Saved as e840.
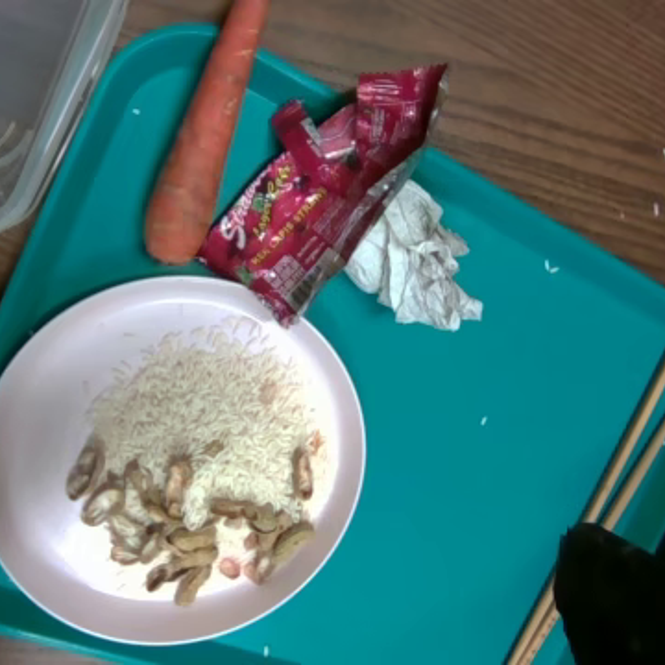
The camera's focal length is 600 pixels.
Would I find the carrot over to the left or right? Left.
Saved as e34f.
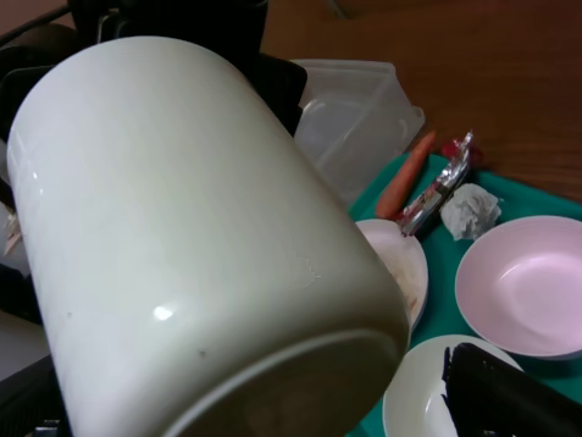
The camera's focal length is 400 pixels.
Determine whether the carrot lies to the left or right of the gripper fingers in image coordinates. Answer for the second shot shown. Right.
